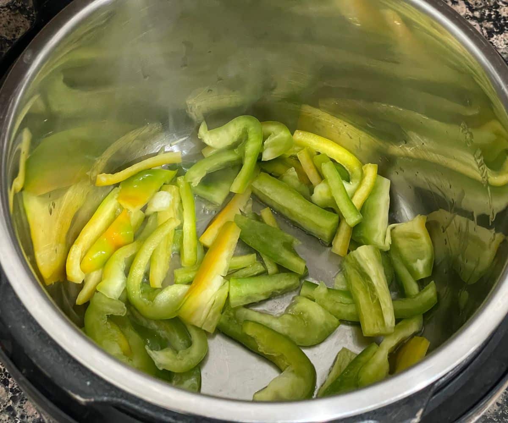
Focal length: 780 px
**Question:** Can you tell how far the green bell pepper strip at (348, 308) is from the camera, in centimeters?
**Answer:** The green bell pepper strip at (348, 308) sits about 39.2 cm away.

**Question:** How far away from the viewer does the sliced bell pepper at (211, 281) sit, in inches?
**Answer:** Close to 15.2 in.

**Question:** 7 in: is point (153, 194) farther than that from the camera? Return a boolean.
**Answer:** True

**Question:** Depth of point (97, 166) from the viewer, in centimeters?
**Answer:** Approximately 41.9 cm.

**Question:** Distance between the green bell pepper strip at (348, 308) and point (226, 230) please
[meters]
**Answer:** roughly 0.074 m

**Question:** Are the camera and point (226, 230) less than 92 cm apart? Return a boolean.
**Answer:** True

